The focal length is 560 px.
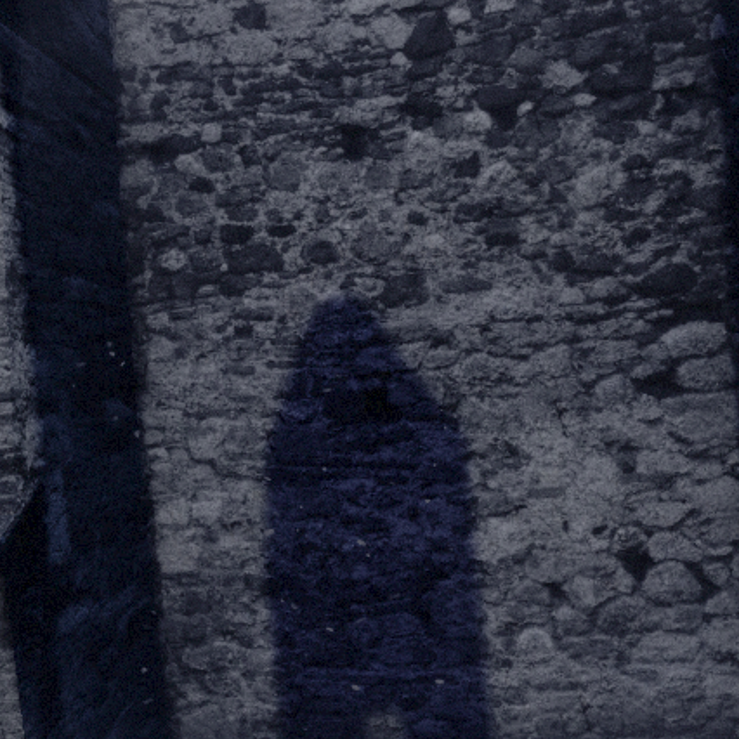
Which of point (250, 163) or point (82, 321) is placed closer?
point (82, 321)

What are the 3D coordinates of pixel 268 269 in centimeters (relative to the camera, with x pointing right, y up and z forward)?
(-63, 62, 347)

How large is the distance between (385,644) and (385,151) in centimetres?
303

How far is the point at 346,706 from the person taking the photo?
11.5 feet

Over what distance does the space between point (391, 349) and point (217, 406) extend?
1.16 m

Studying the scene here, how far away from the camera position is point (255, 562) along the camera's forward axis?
355 centimetres

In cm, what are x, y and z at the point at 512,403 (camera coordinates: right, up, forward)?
(86, -20, 331)

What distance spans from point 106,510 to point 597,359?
2.99 metres

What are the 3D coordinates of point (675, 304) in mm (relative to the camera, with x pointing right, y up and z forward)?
(1767, 376, 3172)

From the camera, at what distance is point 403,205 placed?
132 inches

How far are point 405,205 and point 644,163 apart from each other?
1.39 metres

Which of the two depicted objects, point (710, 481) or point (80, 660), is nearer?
point (80, 660)

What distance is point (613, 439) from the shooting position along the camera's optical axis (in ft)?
10.6

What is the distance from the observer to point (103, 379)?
328 cm

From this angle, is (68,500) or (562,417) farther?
(562,417)

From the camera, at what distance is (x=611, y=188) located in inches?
126

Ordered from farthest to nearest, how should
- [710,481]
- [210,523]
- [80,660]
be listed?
1. [210,523]
2. [710,481]
3. [80,660]

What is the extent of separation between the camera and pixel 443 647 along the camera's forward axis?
341 centimetres

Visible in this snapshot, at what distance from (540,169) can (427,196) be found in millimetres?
673

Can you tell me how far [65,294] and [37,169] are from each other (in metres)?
0.63

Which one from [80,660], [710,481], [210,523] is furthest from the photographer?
[210,523]

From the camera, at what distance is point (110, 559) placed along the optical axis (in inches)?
127

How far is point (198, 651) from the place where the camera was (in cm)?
362
